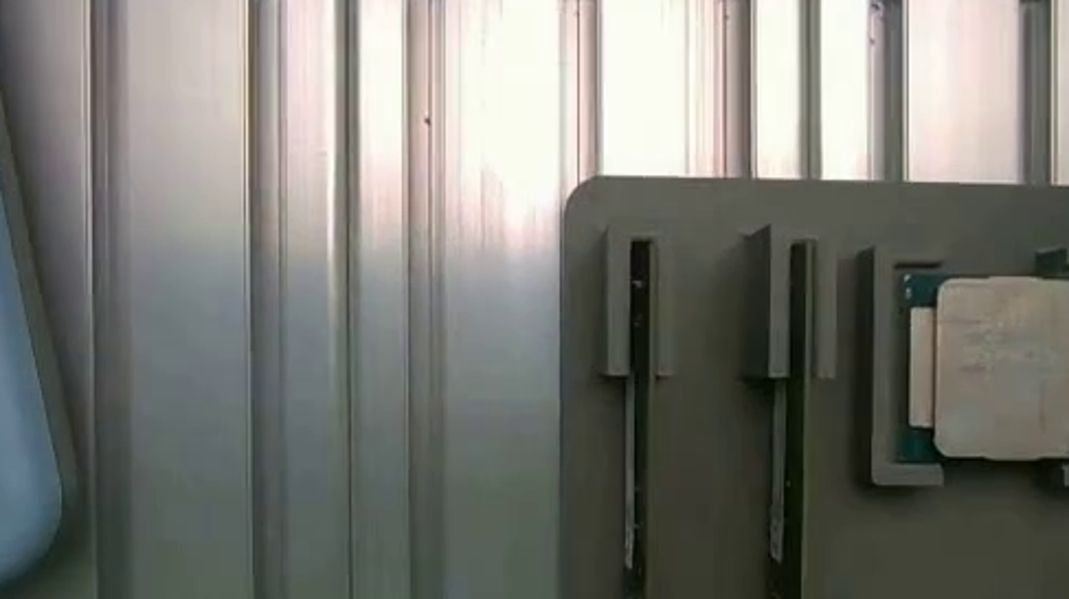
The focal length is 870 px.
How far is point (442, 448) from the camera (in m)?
0.221
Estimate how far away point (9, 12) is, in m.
0.216
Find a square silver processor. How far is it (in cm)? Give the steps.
Location: (1019, 358)
Edge pixels: (1020, 277), (1020, 459)
Size in pixels = 459 - 277 = 182 px
Real size ≈ 4.3 cm
Distance from the camera = focal length * real size / size in pixels = 870 * 4.3 / 182 = 20.6 cm
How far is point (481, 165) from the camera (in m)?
0.221
